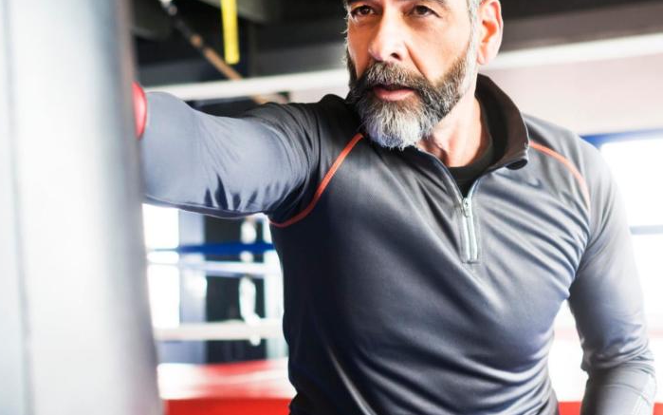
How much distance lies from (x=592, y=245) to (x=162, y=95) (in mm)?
716

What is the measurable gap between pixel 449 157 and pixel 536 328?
245 mm

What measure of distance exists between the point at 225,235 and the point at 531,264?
6.29 meters

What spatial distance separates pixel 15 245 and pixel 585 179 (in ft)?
3.73

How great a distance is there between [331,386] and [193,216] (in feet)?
23.2

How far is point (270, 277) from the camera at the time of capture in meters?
7.66

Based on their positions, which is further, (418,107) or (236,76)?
(236,76)

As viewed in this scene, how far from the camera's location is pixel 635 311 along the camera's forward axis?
56.5 inches

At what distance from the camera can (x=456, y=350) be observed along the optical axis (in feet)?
4.03

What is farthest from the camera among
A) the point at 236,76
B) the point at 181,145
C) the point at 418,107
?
the point at 236,76

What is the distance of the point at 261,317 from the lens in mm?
7182

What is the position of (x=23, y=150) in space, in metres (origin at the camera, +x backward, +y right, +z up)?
(-0.33, -0.10, 0.02)

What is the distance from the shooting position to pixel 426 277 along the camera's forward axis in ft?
4.00

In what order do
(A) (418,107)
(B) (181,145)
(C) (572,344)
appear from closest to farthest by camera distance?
(B) (181,145), (A) (418,107), (C) (572,344)

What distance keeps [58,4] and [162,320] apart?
349 inches

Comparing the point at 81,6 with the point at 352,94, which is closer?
the point at 81,6

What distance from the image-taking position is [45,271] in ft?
1.10

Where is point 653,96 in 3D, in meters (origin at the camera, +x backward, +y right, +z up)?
(-8.27, 2.68, 0.92)

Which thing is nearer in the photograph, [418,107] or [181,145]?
[181,145]

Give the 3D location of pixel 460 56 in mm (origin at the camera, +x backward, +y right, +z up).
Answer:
(-1242, 160, 187)

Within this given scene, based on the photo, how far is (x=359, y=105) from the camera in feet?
4.01

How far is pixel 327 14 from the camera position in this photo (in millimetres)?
7717

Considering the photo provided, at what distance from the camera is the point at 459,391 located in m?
1.24
